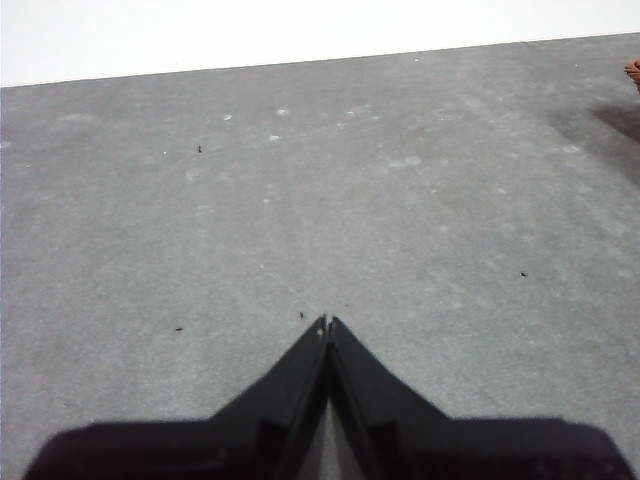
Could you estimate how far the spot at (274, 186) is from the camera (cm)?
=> The spot at (274, 186) sits 39.4cm from the camera.
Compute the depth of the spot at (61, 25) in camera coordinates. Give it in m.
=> The spot at (61, 25) appears at a camera distance of 0.609m.
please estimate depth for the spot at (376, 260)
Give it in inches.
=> Seen from the camera, the spot at (376, 260) lies at a depth of 12.2in.
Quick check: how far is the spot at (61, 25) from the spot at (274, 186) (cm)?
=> Measured point to point, the spot at (61, 25) and the spot at (274, 186) are 44.8cm apart.
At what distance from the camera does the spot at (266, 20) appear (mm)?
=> Relative to the camera, the spot at (266, 20) sits at a depth of 654mm.
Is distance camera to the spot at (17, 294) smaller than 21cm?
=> no
